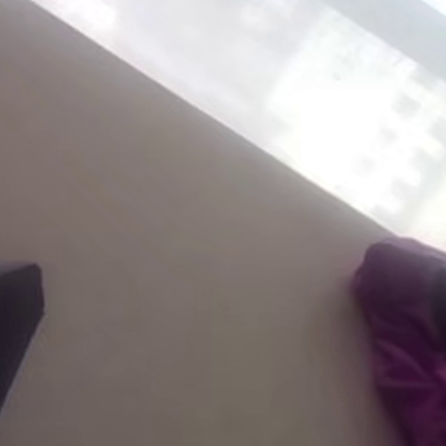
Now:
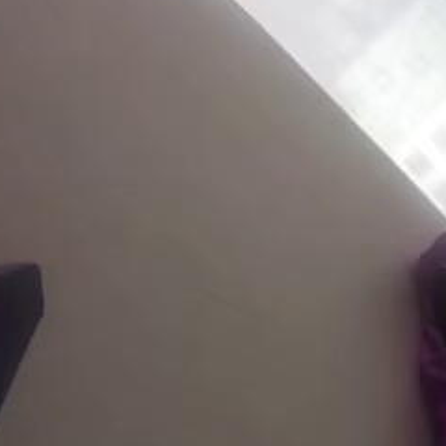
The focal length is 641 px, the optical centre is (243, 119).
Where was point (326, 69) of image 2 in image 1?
[240, 106]
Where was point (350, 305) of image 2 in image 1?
[295, 336]
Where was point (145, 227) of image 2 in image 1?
[74, 309]
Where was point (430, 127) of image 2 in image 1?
[354, 139]
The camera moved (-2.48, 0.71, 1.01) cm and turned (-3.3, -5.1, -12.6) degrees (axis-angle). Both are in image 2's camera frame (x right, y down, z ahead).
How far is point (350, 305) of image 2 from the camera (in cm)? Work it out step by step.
Match in image 1: (295, 336)
Lens distortion: too large to triangulate
Estimated depth ~ 34.2 cm
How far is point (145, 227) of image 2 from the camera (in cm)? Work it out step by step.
Match in image 1: (74, 309)
Lens distortion: too large to triangulate
Estimated depth ~ 27.9 cm
